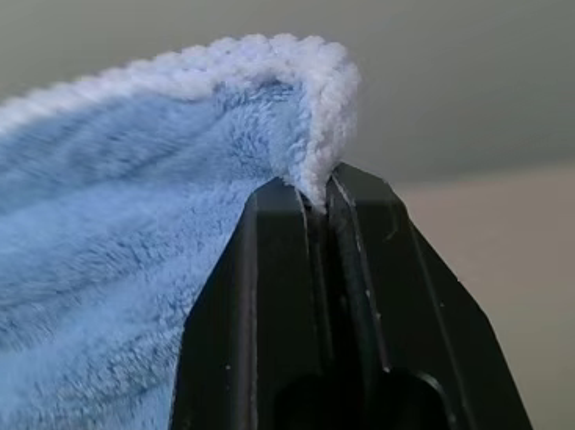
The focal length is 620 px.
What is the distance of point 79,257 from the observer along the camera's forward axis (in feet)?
0.367

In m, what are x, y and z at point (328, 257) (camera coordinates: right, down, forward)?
(0.005, 0.005, 0.083)

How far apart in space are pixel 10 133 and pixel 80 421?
5.6 centimetres

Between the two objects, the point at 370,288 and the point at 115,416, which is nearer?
the point at 370,288

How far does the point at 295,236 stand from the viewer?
7.5cm

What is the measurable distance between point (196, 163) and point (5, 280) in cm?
4.3

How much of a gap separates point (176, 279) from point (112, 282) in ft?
0.046

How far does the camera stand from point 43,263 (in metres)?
0.113

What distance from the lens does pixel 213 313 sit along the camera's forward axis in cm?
6.9

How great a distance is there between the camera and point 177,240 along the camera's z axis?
107 millimetres

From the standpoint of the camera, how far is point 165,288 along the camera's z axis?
4.10 inches

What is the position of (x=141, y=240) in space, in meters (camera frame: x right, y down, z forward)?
(-0.026, 0.004, 0.110)

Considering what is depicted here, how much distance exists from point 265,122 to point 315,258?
0.028 m

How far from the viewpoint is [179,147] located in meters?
0.109

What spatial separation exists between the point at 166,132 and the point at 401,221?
0.162ft

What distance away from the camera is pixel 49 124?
0.115 meters

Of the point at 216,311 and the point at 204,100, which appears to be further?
the point at 204,100

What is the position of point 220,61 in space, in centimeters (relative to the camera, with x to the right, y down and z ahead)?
(-1.2, -2.7, 10.5)

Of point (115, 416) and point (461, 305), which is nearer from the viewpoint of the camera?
point (461, 305)

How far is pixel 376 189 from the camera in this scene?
8.6 cm
